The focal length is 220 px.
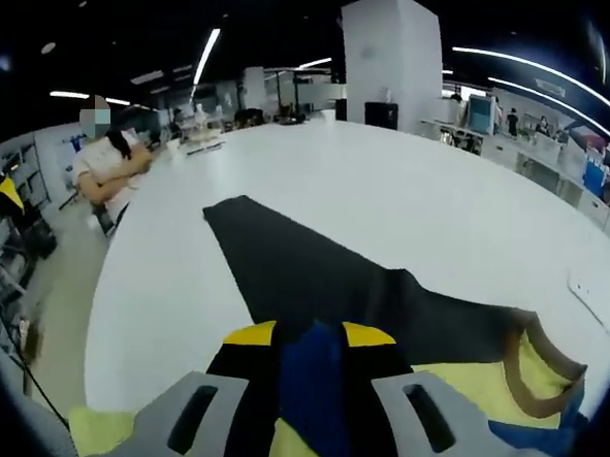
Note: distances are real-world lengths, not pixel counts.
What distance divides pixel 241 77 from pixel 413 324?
641.9 cm

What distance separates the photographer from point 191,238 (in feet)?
0.947

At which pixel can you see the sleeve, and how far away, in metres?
(293, 280), 0.215 metres

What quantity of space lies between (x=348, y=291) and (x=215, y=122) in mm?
5606

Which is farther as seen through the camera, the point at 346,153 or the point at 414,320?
the point at 346,153

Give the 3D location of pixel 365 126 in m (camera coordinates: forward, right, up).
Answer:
(1.074, 0.331, 0.561)

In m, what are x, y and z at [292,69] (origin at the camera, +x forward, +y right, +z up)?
(4.859, -0.369, 4.379)

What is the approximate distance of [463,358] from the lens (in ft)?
0.385

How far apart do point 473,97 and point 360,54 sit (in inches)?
63.56

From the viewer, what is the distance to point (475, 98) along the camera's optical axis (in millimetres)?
1340

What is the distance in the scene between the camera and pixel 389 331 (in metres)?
0.155

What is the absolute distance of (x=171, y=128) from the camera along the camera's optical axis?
4558 millimetres

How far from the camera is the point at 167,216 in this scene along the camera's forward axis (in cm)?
35.5

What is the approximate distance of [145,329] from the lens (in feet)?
0.524

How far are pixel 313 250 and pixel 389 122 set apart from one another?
8.063 ft

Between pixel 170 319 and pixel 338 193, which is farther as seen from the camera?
pixel 338 193

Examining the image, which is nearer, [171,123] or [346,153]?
[346,153]

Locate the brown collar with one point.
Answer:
(531, 357)

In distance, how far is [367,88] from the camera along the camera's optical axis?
237.7 centimetres
